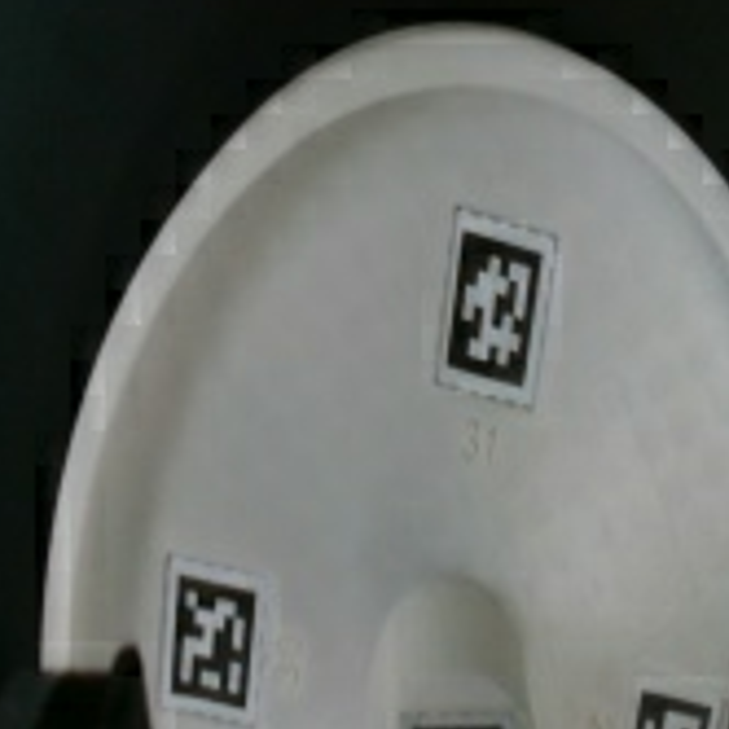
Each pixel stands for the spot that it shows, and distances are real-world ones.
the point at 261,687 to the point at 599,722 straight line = 0.093 metres.
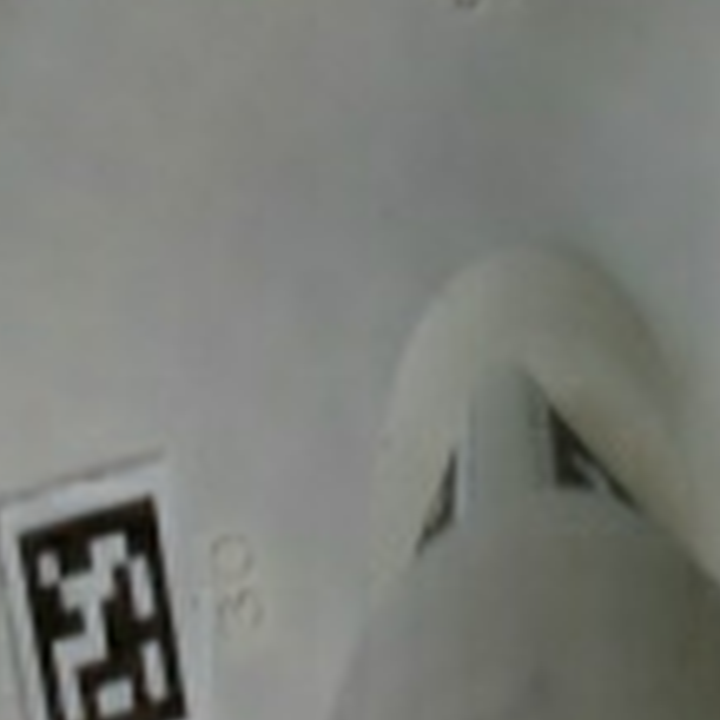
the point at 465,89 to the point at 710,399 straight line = 0.042 metres.
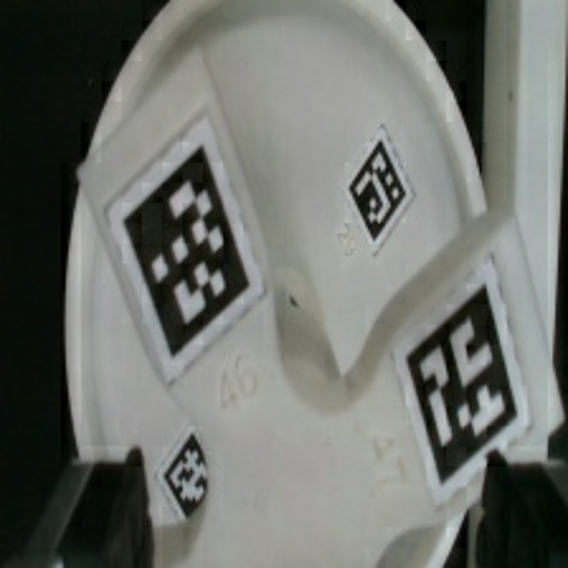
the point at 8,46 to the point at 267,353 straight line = 0.177 metres.
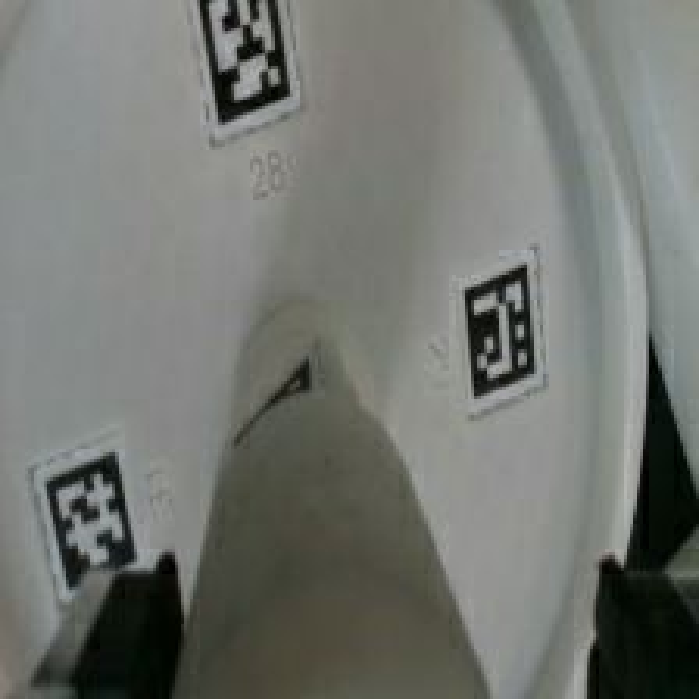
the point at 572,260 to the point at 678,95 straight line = 0.037 metres.
